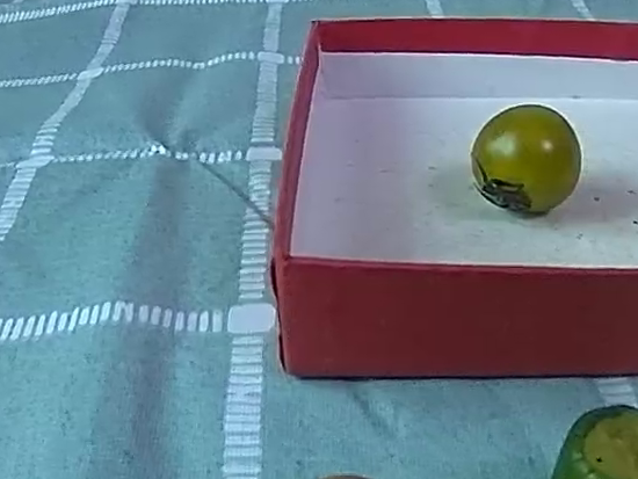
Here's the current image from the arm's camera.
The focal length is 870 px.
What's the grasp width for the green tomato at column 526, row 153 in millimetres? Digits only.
35
